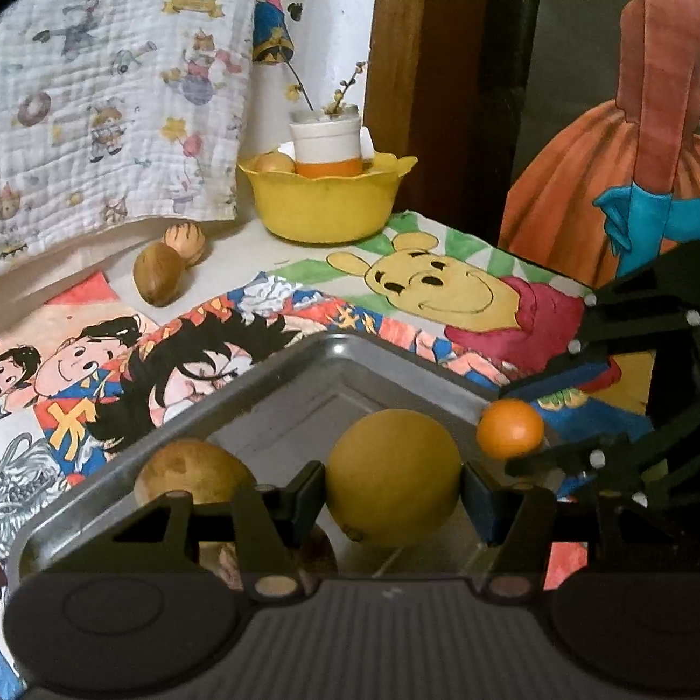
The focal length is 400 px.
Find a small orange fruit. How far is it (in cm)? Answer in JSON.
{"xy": [510, 428], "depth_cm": 18.7}
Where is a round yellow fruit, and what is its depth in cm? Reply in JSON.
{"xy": [393, 472], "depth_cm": 14.1}
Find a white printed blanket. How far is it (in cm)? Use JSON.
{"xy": [100, 115], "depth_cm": 24.7}
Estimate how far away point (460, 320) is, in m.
0.359
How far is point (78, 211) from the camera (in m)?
0.281
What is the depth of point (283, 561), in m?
0.067
